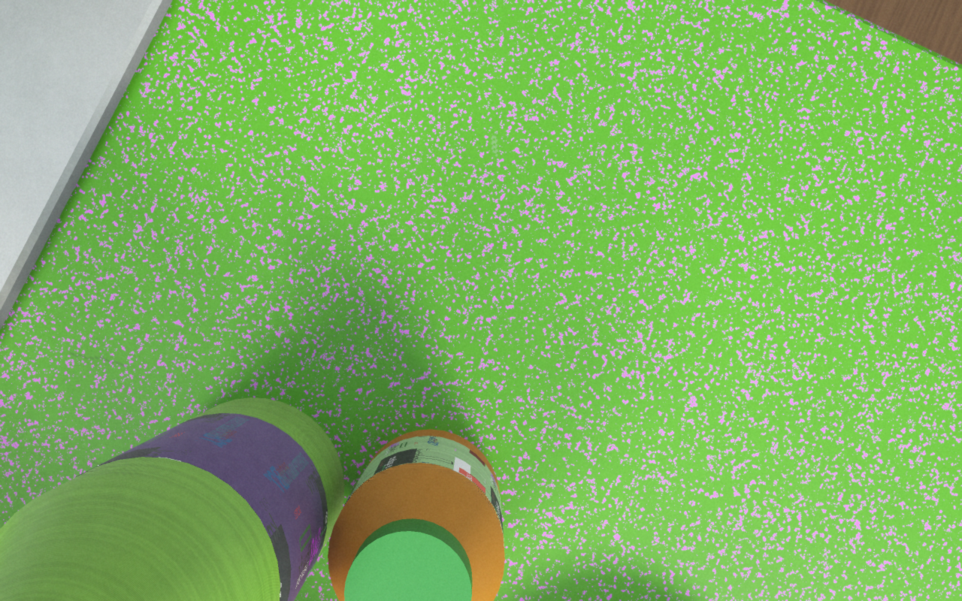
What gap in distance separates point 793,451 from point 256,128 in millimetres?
207

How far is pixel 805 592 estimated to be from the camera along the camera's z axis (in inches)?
14.24

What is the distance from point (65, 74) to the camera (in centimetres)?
34.5

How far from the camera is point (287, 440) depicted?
0.314m

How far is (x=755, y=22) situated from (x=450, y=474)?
7.16 inches

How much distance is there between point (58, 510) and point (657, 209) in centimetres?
21.5

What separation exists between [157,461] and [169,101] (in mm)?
158

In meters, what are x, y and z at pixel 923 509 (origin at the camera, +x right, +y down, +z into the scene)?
(0.147, 0.070, 0.361)

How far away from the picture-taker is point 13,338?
1.180 feet

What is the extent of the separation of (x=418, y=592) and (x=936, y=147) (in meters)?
0.228

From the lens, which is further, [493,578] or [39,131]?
[39,131]

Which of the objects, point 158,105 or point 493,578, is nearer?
point 493,578

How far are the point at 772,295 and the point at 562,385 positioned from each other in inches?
2.97

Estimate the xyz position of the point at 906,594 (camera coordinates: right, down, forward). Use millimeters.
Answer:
(142, 98, 362)

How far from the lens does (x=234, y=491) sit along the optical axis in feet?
0.802

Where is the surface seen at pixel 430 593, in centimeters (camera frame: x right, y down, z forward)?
(-1.2, 6.9, 25.5)

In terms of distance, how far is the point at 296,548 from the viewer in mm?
268

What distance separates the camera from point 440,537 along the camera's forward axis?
0.842 feet

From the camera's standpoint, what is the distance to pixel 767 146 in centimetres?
35.8

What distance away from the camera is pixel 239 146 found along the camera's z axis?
0.358 metres
